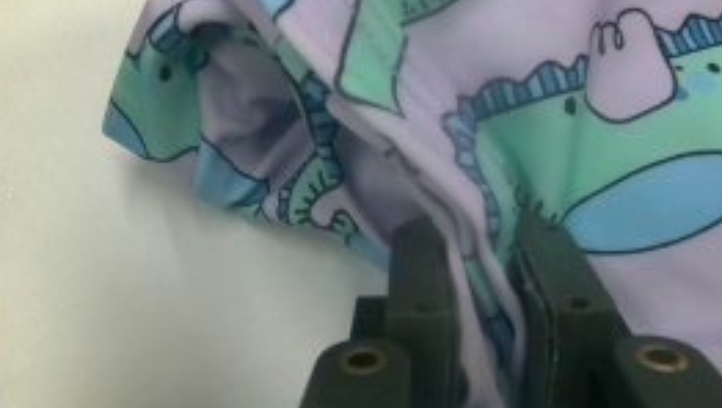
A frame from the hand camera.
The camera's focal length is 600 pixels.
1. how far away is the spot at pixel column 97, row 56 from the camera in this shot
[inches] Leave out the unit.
6
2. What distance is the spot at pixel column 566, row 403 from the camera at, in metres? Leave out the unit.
0.07
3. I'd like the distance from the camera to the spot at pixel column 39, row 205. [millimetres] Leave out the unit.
134
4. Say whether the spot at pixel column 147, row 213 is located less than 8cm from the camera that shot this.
no
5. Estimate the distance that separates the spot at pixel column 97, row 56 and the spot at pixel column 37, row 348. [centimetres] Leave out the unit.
7
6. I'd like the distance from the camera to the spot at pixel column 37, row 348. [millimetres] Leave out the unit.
118
